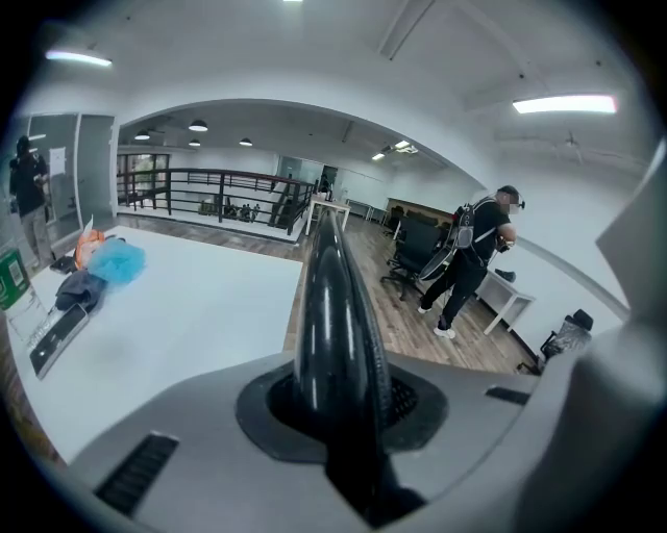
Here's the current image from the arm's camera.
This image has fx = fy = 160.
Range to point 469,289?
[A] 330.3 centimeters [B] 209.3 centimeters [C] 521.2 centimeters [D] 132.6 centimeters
[D]

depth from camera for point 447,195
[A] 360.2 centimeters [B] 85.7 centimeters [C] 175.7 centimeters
[A]

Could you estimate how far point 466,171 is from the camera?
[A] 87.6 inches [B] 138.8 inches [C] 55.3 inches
[A]

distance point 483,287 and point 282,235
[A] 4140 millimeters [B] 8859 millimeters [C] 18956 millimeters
[A]

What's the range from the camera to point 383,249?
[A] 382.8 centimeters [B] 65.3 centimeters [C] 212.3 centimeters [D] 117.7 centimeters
[A]

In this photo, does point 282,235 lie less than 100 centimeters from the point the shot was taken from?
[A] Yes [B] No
[B]

